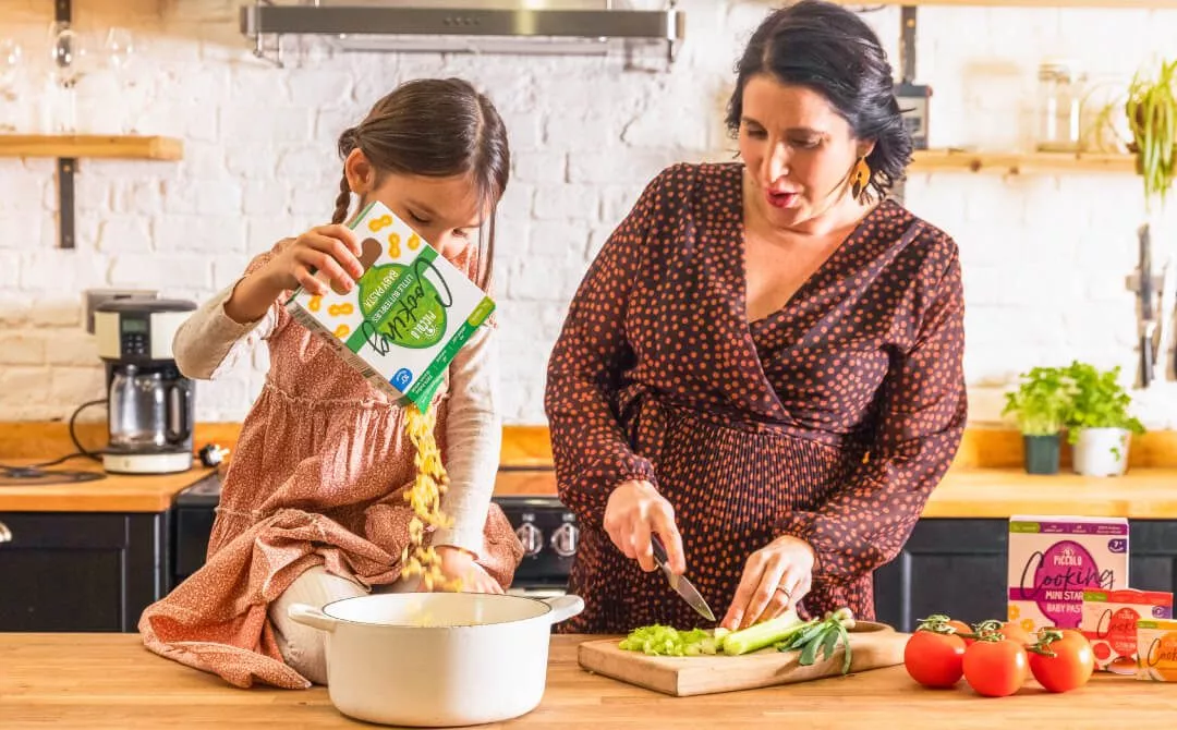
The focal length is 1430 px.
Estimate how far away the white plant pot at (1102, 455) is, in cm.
338.3
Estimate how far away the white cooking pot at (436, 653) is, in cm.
131.9
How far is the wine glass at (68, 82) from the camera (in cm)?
338.7
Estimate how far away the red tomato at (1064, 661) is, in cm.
151.2
